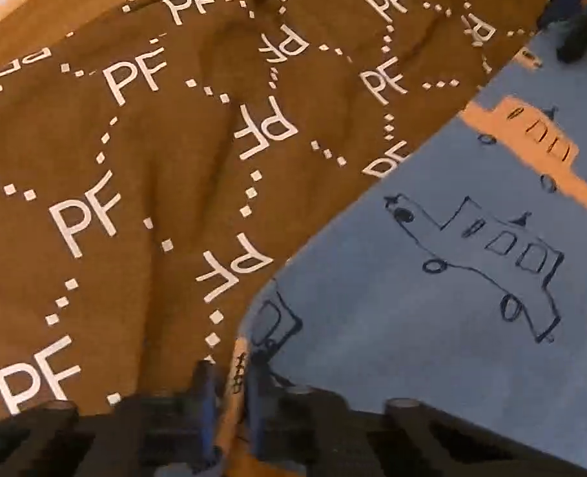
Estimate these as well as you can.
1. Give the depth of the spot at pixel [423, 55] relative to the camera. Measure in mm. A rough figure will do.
285 mm
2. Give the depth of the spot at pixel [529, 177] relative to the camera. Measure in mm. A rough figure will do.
213 mm
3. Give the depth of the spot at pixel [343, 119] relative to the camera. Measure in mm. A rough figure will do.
247 mm
